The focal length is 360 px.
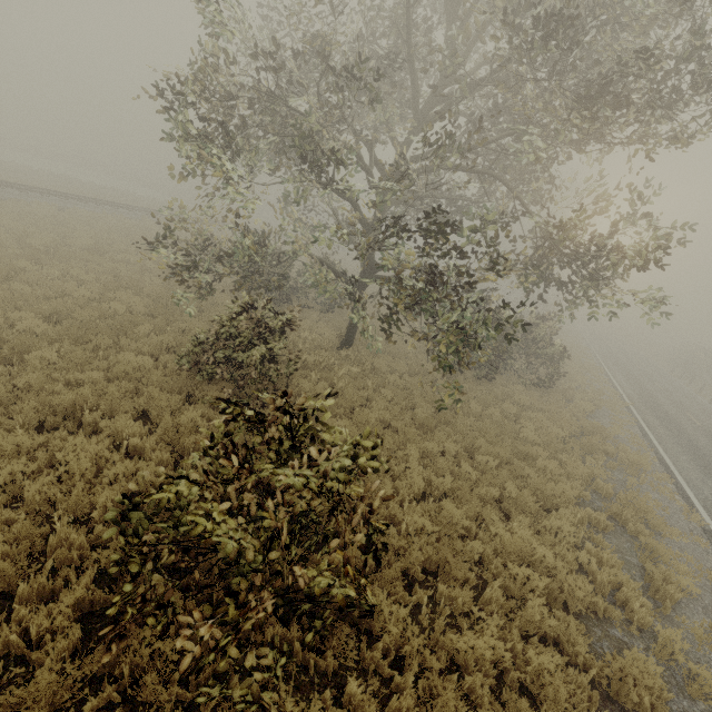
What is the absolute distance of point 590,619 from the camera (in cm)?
620

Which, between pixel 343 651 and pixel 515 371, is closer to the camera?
pixel 343 651

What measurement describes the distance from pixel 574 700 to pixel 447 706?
84.7 inches

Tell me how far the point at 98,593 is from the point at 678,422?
2485cm

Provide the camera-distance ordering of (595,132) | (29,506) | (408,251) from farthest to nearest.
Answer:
1. (595,132)
2. (408,251)
3. (29,506)

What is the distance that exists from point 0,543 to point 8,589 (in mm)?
542

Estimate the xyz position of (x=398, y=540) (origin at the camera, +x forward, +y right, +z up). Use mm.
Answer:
(6441, 775, -3331)

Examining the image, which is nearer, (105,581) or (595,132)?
(105,581)

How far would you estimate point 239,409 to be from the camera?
14.1ft

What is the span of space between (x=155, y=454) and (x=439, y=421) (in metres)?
7.71

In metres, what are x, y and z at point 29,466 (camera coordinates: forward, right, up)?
(5.54, -5.08, -1.72)

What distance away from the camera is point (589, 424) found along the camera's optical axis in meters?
14.3

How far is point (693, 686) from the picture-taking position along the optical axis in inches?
211

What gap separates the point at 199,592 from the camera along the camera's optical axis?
4812 mm

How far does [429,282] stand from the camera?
7711 millimetres

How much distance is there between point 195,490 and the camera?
359cm

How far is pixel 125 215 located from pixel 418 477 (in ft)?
97.8

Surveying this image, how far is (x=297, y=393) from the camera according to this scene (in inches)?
406

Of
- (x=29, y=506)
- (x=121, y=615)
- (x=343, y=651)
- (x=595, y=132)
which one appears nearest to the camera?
(x=121, y=615)

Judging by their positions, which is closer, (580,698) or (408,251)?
(580,698)
